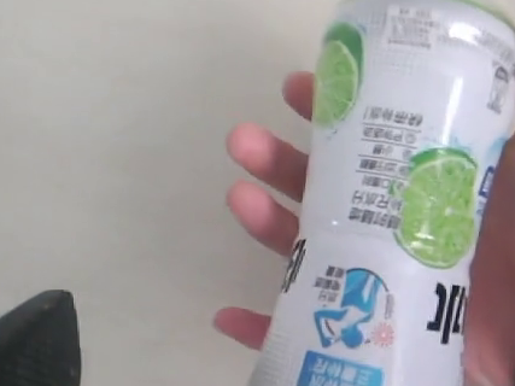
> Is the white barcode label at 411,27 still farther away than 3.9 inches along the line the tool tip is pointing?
no
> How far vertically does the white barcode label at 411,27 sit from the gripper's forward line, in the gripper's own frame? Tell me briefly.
2.1 inches up in the tool frame.
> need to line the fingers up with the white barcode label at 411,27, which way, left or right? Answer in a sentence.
It's right for the white barcode label at 411,27.
